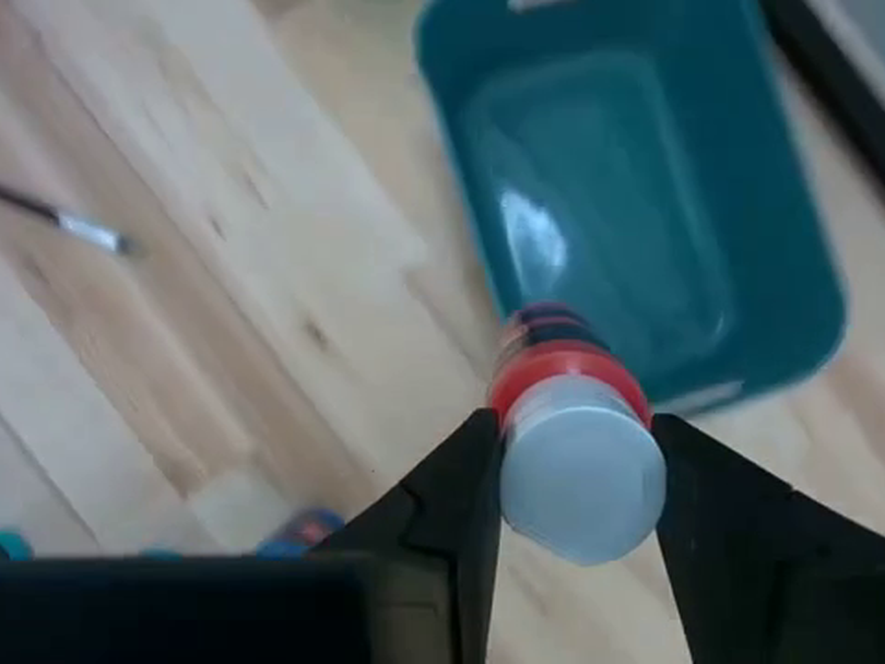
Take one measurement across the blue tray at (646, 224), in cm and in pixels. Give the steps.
Actual span ≈ 15.2 cm
Edges: (475, 234), (788, 141)
Span in pixels = √((788 − 475)² + (234 − 141)²) = 327 px
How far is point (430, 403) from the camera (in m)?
0.313
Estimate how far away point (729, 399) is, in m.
0.252
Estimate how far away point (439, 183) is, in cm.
32.0
